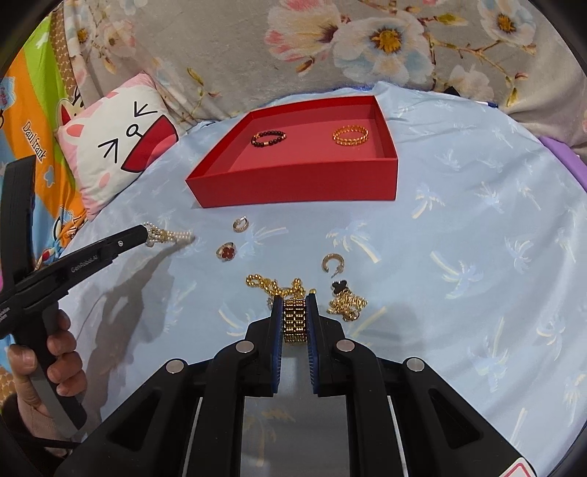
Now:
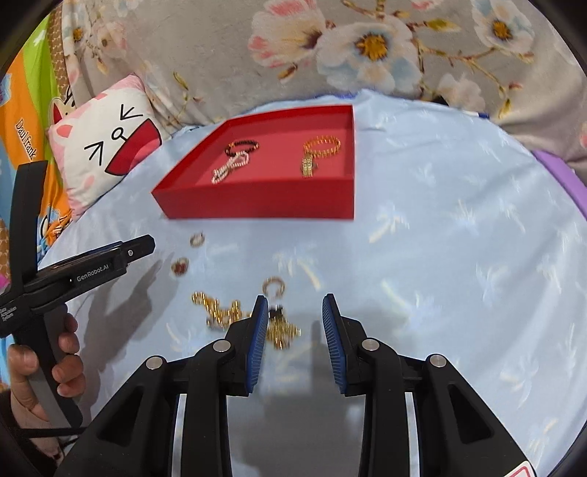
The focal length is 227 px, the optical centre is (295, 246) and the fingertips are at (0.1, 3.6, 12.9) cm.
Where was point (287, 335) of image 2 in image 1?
[355, 307]
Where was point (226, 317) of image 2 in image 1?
[289, 296]
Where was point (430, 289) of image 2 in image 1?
[471, 259]
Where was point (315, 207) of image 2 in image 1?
[360, 188]
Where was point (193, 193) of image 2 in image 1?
[231, 179]
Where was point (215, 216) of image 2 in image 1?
[253, 201]
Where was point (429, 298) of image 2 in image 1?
[472, 267]
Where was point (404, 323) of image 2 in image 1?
[454, 288]
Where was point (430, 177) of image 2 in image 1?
[453, 161]
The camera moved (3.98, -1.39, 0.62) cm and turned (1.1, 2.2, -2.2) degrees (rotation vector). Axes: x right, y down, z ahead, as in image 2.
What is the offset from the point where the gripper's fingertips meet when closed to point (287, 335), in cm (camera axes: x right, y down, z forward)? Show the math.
In image 1: (355, 307)
Lens distortion: small
With the camera's turn undone = (355, 307) rotated by (-1.1, -2.2, 2.2) degrees = (344, 313)
Shift in x = 344 − 287 = 57 px
Pixels from centre = 344 − 295 = 49 px
Depth = (focal length × move right − pixels from centre × move ahead) ÷ shift = (227 × 3.98 − 49 × 0.62) ÷ 57 = (903.46 − 30.38) ÷ 57 = 873.08 ÷ 57 = 15.3 cm
Right of the camera ≈ -0.5 cm
Down from the camera ≈ 6.3 cm
Offset = (right, down, depth) − fingertips = (-0.5, 6.3, 15.3) − (0.1, 3.6, 12.9) = (-0.6, 2.7, 2.4) cm
Between the fingers? no
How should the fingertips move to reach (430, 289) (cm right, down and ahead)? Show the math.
In image 1: (471, 259)
Lens distortion: too large to triangulate
Depth ≈ 14.8 cm
Right of the camera ≈ 10.3 cm
Down from the camera ≈ 3.2 cm
Offset = (right, down, depth) − fingertips = (10.3, 3.2, 14.8) − (0.1, 3.6, 12.9) = (10.2, -0.4, 1.9) cm
Between the fingers? no
